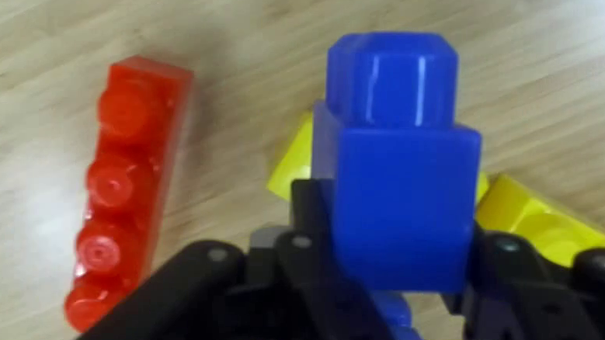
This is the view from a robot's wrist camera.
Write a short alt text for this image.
Robot gripper and colourful toy bricks on wood

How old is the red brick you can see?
Can't tell its age from a photo.

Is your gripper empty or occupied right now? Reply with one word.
Occupied

How far does the surface at (273, 66) lie from the point of view of this shot? [inches]
10.8

How much greater is the camera distance to the yellow brick @ (294, 166) than to the surface at (471, 302)? [inches]
4.7

Let me know the depth of the surface at (117, 289). [inches]
10.2

